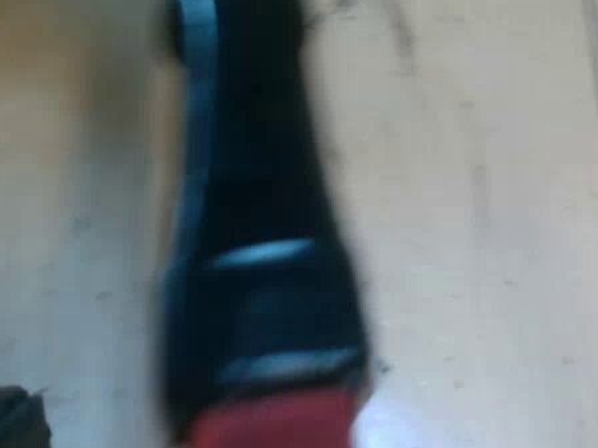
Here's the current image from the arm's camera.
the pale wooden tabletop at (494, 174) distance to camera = 10.7 in
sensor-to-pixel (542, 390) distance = 9.6 in
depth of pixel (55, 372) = 9.3 in
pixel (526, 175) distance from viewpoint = 10.7 in
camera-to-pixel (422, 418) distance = 9.4 in
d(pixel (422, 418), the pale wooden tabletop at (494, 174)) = 3.4 in
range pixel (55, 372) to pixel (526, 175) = 6.4 in
